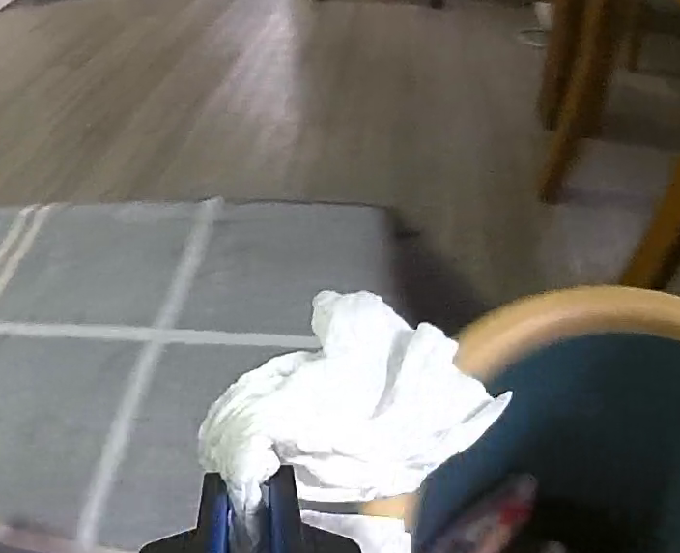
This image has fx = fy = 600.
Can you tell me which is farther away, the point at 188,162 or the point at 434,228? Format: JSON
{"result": "point at 188,162"}
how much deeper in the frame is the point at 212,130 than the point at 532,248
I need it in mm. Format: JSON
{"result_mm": 202}
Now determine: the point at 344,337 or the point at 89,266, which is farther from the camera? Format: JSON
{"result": "point at 89,266"}
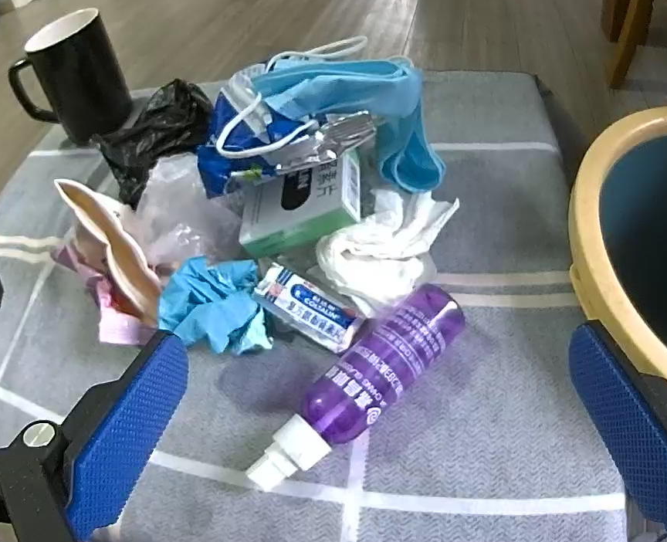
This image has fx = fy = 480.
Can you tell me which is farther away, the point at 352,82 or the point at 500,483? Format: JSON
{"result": "point at 352,82"}
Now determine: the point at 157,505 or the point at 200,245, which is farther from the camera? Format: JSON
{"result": "point at 200,245"}
